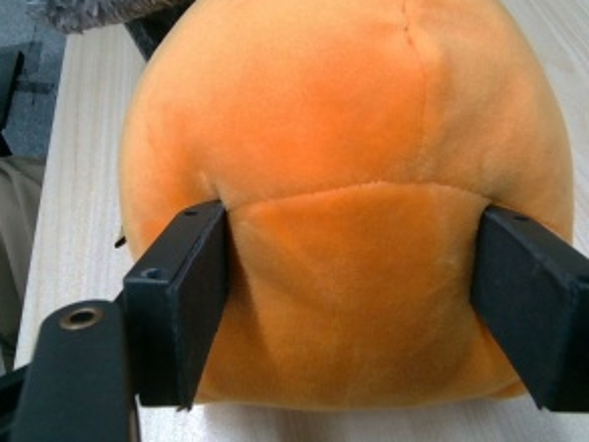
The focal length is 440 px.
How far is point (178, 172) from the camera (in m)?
0.092
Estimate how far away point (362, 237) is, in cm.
8.3
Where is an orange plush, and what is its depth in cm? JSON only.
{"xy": [343, 107], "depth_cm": 8.1}
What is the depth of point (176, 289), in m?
0.064
